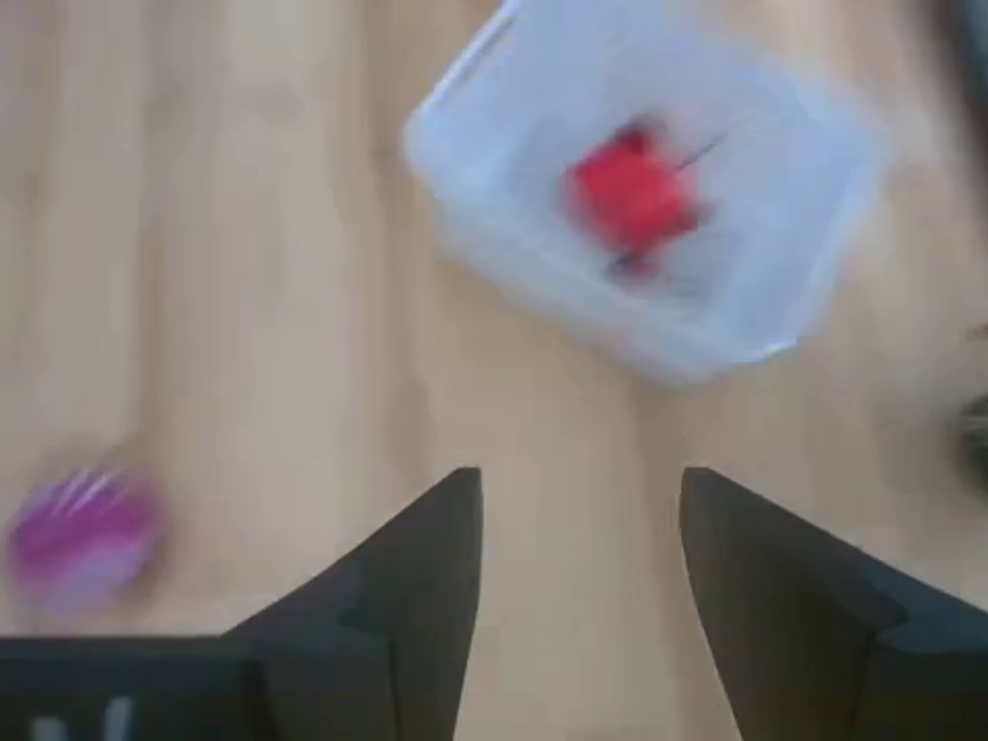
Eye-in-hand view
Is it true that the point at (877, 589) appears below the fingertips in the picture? Yes.
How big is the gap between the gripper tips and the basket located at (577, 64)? Approx. 0.339 m.
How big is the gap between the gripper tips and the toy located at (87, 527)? Approx. 0.252 m.
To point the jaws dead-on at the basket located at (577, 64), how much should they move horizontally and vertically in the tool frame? Right by 0.018 m, then up by 0.089 m.
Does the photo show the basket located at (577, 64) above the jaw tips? Yes.
